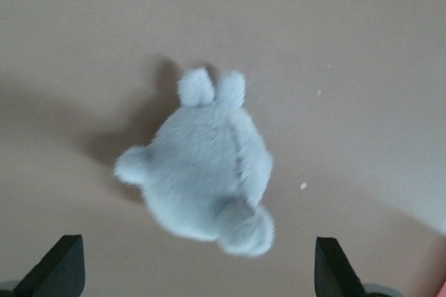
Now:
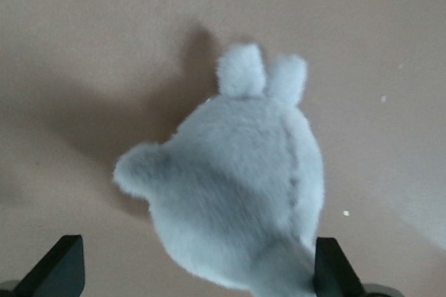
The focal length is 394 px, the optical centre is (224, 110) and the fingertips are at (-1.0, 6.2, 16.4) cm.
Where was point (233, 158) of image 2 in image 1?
[194, 149]
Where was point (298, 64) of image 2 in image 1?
[238, 77]
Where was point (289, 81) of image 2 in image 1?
[232, 91]
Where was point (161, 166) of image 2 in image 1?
[146, 161]
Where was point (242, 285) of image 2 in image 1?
[211, 236]
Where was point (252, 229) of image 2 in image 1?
[211, 195]
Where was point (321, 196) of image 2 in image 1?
[264, 170]
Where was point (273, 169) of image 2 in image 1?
[223, 154]
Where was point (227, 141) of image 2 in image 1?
[189, 138]
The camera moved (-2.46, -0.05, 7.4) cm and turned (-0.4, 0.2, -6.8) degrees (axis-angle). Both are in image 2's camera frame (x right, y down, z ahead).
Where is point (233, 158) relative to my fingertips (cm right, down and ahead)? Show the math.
Match in image 1: (194, 149)
Lens distortion: small
Corrected for the turn = (194, 149) rotated by (0.4, -0.2, 6.8) degrees = (188, 142)
Disparity in x = 188 − 233 = -45 px
Pixels from centre = 188 − 224 = -36 px
Depth = (focal length × move right − pixels from centre × move ahead) ÷ disparity = (394 × (-2.46) − (-36) × 7.4) ÷ (-45) = (-969.24 − (-266.4)) ÷ (-45) = -702.84 ÷ (-45) = 15.6 cm
Right of the camera = (x − centre x) × depth ÷ focal length = (233 − 224) × 15.6 ÷ 394 = 0.4 cm
Down from the camera = (y − centre y) × depth ÷ focal length = (158 − 110) × 15.6 ÷ 394 = 1.9 cm
From the fingertips = (right, down, depth) − fingertips = (0.4, 1.9, 15.6) − (-1.0, 6.2, 16.4) = (1.4, -4.3, -0.8) cm
Between the fingers? no
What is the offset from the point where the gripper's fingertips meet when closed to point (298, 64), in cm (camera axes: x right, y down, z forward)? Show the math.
Match in image 1: (238, 77)
Lens distortion: small
Corrected for the turn = (238, 77) rotated by (0.4, -0.2, 6.8) degrees = (241, 76)
Disparity in x = 241 − 298 = -57 px
Pixels from centre = 241 − 224 = 17 px
Depth = (focal length × move right − pixels from centre × move ahead) ÷ disparity = (394 × (-2.46) − 17 × 7.4) ÷ (-57) = (-969.24 − 125.8) ÷ (-57) = -1095.04 ÷ (-57) = 19.2 cm
Right of the camera = (x − centre x) × depth ÷ focal length = (298 − 224) × 19.2 ÷ 394 = 3.6 cm
Down from the camera = (y − centre y) × depth ÷ focal length = (64 − 110) × 19.2 ÷ 394 = -2.2 cm
From the fingertips = (right, down, depth) − fingertips = (3.6, -2.2, 19.2) − (-1.0, 6.2, 16.4) = (4.6, -8.4, 2.8) cm
Between the fingers? no
